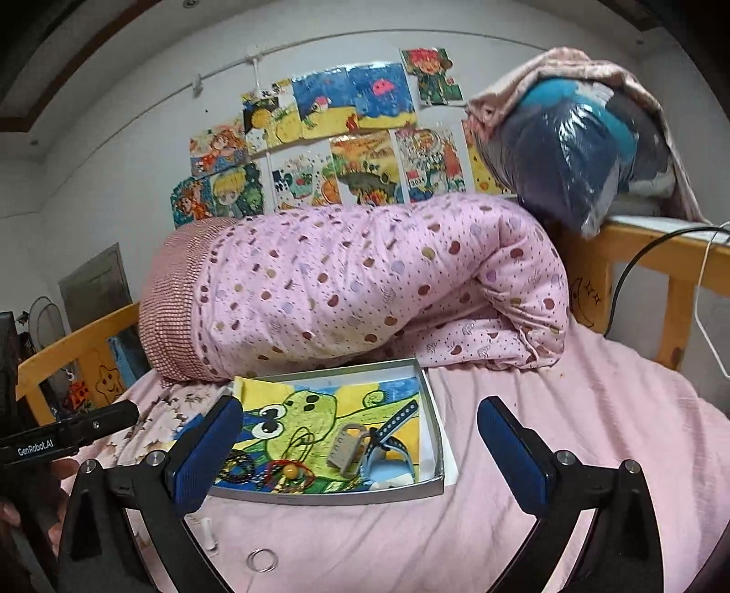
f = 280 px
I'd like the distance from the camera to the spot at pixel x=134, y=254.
approx. 113.1 centimeters
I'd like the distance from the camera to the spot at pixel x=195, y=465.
approx. 6.5 centimeters
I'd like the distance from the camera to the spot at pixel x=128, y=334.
approx. 132.0 centimeters
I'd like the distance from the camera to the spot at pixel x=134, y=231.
approx. 109.2 centimeters
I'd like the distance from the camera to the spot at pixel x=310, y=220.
approx. 56.9 centimeters
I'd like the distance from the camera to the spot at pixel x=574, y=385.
approx. 29.6 centimeters
